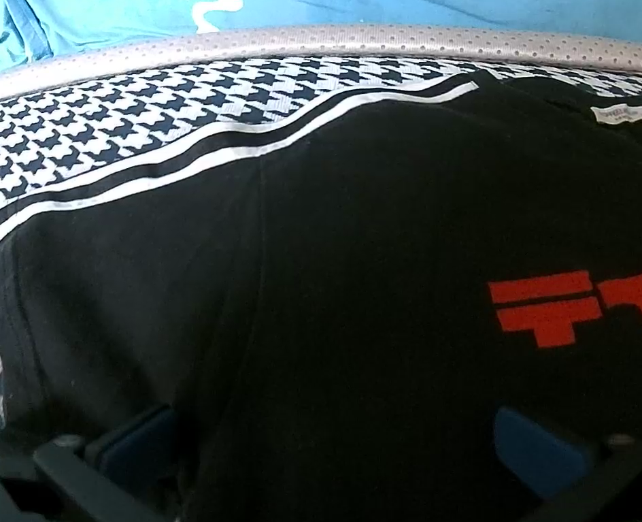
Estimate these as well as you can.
range the black T-shirt at column 332, row 245 to the spot at pixel column 247, row 105 (cm) = 12.1
depth reading for the spot at pixel column 81, row 465 (cm) = 8.2
the spot at pixel column 454, row 311 distance from viewpoint (cm) = 16.5
camera range to the spot at pixel column 247, row 105 (cm) = 26.5
the black T-shirt at column 332, row 245 distance from viewpoint (cm) = 18.5
lens-to-spot at pixel column 375, row 145 distance (cm) = 21.8
depth to the spot at pixel column 181, row 354 (cm) = 15.8
viewer distance to the spot at pixel column 283, row 497 (cm) = 12.4
